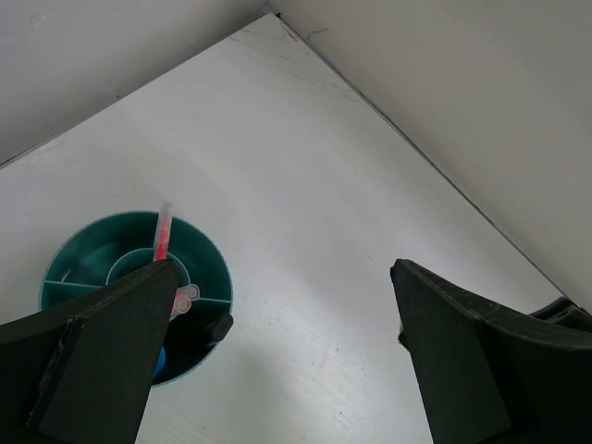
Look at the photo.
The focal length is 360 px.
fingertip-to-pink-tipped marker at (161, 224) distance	15.7 centimeters
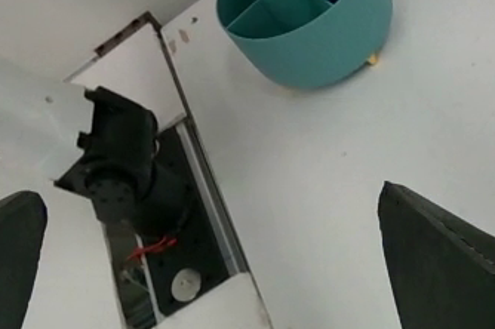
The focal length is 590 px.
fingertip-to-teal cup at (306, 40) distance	34.7 centimeters
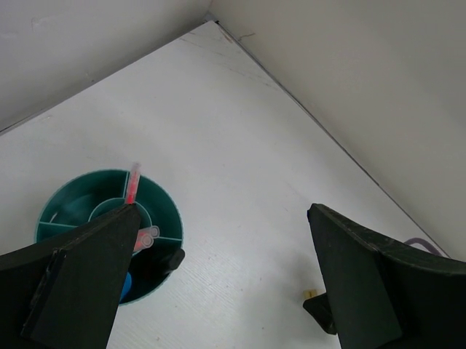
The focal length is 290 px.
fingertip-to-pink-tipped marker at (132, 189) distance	16.0 centimeters
